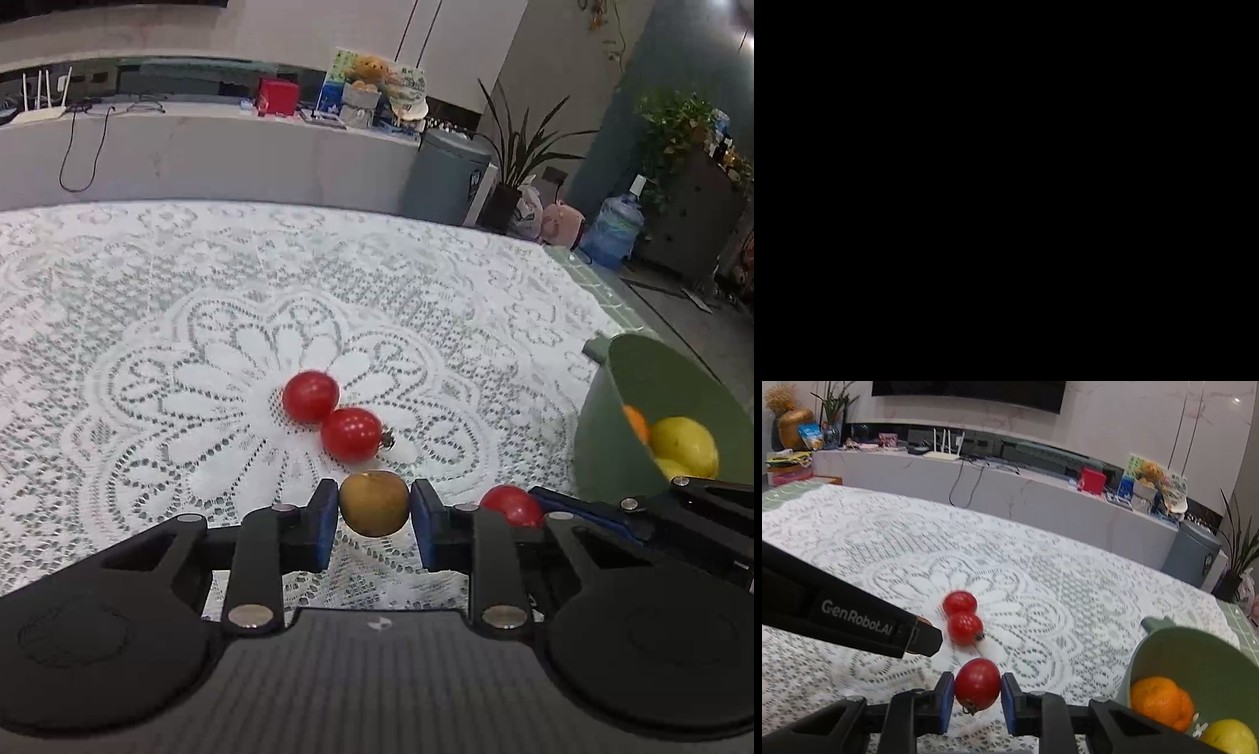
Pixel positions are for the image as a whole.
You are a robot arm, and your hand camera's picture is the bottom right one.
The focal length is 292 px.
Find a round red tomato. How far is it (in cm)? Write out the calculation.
Pixel: (977, 684)
Endpoints: (966, 662), (988, 707)
Apparent size = √((988 − 966)² + (707 − 662)²) = 50 px
Real size ≈ 2.5 cm
Distance = focal length × real size / apparent size = 292 × 2.5 / 50 = 14.6 cm
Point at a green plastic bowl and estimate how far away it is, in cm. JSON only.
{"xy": [1216, 659], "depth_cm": 18.7}
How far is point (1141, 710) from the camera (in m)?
0.164
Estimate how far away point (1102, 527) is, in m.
1.410
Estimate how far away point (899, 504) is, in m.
0.524
